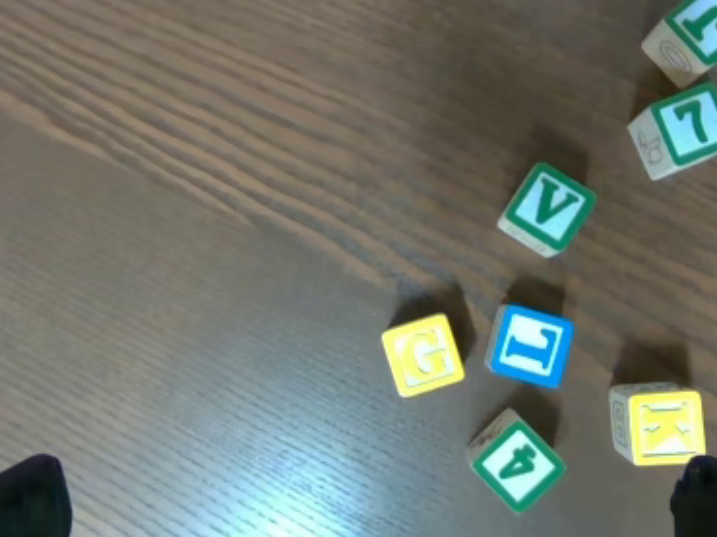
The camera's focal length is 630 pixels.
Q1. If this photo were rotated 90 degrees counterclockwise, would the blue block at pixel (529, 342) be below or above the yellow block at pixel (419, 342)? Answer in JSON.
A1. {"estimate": "above"}

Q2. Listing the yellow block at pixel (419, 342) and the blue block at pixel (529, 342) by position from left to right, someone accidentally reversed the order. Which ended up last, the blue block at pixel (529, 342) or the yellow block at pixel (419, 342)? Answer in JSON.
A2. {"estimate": "the yellow block"}

